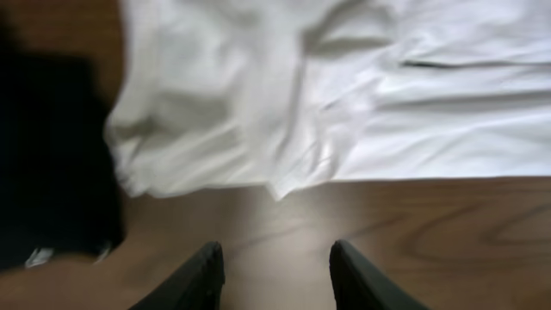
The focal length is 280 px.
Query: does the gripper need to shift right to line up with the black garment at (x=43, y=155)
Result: Nope
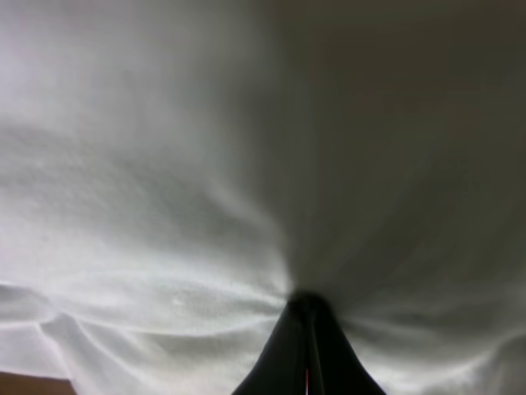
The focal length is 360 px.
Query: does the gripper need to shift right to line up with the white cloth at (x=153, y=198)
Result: Nope
